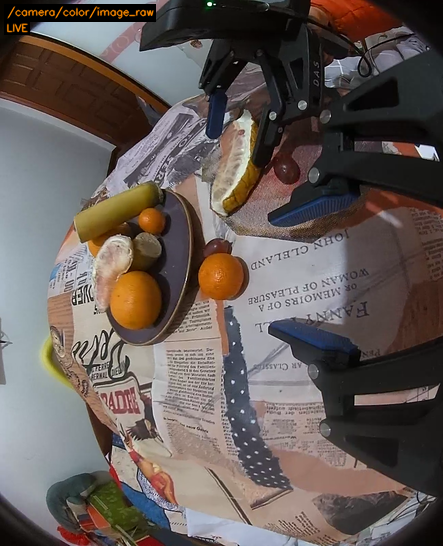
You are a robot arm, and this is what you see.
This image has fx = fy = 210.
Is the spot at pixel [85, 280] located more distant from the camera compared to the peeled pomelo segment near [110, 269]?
yep
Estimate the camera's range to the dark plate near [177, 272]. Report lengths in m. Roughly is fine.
0.21 m
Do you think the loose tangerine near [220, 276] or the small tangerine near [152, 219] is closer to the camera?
the loose tangerine
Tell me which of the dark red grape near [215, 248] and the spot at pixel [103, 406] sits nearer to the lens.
the dark red grape near [215, 248]
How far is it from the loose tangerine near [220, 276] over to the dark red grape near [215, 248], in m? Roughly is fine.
0.03 m
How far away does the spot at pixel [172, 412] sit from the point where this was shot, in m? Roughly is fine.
0.18 m
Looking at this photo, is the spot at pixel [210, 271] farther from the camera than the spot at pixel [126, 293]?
nope
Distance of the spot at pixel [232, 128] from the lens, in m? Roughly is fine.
0.18 m
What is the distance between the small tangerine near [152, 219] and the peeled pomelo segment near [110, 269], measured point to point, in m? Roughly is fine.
0.07 m
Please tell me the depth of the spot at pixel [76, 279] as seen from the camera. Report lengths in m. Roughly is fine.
0.44 m
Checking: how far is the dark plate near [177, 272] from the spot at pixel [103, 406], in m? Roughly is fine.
0.43 m
